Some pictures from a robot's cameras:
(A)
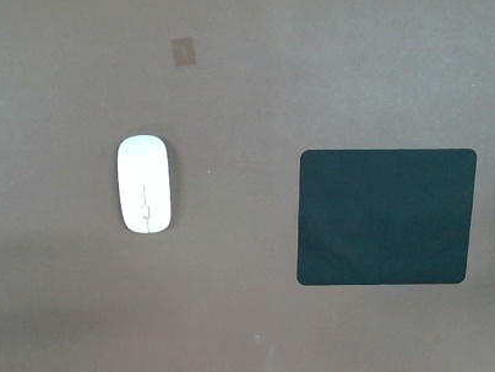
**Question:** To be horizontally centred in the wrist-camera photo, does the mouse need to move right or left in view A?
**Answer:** right

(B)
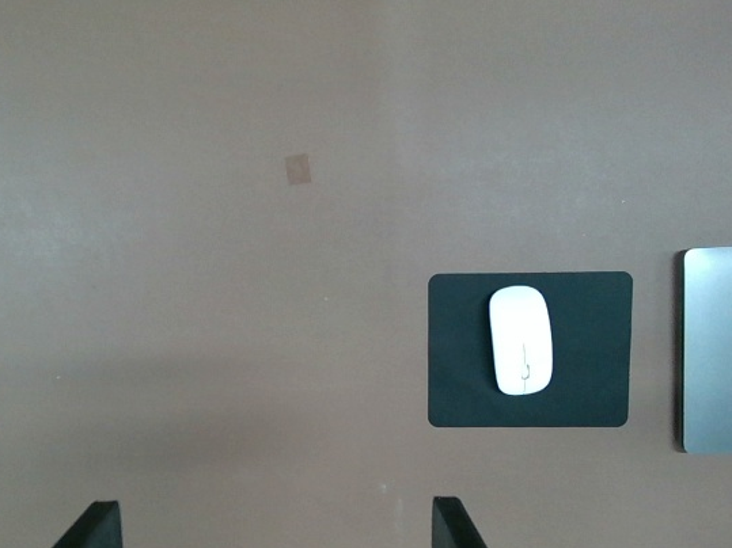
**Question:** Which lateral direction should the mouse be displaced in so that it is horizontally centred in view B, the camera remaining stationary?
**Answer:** left

